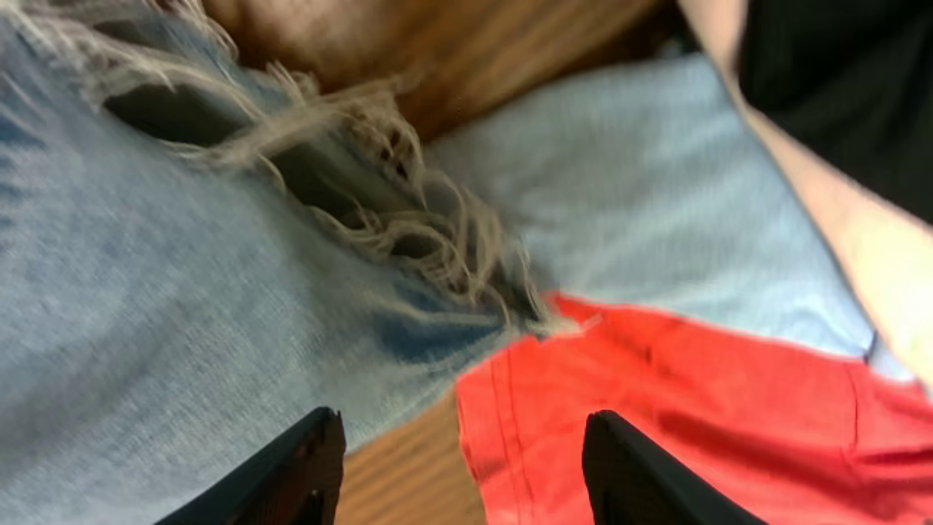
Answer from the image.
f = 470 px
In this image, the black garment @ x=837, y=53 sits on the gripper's right.
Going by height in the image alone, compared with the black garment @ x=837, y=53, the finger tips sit lower.
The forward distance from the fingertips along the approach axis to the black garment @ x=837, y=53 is 2.1cm.
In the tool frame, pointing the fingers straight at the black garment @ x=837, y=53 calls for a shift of 6.8cm right and 7.0cm up.
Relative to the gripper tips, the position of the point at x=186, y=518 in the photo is lower.
